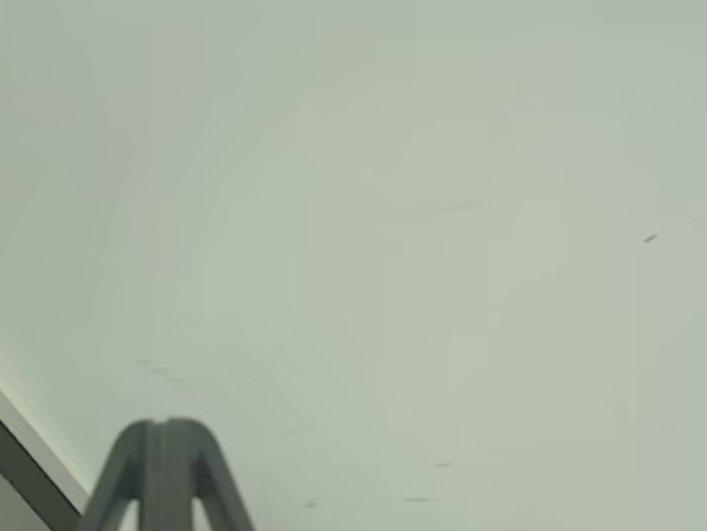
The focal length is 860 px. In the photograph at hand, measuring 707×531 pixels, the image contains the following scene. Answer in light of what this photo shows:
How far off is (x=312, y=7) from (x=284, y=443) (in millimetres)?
354

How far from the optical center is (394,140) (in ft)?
2.039

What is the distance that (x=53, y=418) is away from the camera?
705 millimetres

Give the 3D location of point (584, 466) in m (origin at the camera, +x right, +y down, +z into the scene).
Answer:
(0.196, 0.174, 0.768)

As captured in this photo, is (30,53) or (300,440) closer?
(30,53)

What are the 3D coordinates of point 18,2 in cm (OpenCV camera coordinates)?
(-21.5, -17.3, 55.2)

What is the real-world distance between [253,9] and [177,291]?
211 mm

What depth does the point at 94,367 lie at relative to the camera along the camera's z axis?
2.245ft

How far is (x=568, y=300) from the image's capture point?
2.266 ft

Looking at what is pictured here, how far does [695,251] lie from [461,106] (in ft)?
0.679

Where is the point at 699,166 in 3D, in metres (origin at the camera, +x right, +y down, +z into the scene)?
(0.226, -0.062, 0.650)

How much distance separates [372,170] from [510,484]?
321 millimetres

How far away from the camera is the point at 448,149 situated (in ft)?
2.059

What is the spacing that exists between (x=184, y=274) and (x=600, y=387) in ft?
1.130

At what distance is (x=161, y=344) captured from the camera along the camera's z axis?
0.681 m

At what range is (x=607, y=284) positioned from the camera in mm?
688

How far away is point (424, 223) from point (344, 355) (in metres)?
0.124

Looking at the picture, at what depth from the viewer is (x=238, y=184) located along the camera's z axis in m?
0.624

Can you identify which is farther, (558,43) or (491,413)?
(491,413)

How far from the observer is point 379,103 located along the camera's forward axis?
608 millimetres

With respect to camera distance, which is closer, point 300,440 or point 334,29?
point 334,29
